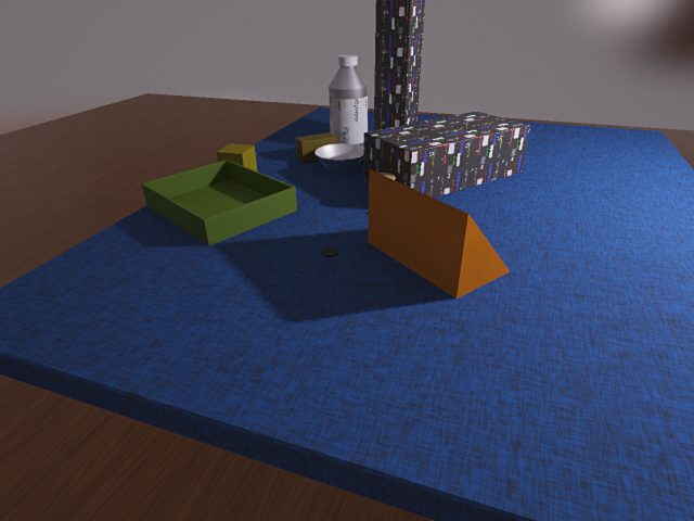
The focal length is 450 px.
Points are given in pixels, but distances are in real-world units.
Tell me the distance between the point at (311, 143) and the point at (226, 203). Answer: 20.2 cm.
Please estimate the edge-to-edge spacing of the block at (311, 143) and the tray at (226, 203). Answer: 12.5 cm.
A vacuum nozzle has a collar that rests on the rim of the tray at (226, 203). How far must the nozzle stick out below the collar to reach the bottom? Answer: 3.0 cm.
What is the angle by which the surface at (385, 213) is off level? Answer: 90°.
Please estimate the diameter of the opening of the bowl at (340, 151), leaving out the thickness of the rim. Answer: 8.0 cm.
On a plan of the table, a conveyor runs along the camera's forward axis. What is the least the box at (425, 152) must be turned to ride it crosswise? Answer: 32°.
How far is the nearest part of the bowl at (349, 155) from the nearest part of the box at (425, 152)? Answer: 2.9 cm.
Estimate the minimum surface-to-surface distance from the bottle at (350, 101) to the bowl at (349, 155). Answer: 3.2 cm.
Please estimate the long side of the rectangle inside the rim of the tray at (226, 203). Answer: 15.3 cm.
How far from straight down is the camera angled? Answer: 59°.
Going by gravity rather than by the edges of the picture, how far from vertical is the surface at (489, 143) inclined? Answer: 0°.
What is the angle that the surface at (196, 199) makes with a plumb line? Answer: 90°.
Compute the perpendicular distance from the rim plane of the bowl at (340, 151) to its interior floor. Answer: 1.9 cm.
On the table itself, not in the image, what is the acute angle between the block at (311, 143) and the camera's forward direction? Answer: 64°.
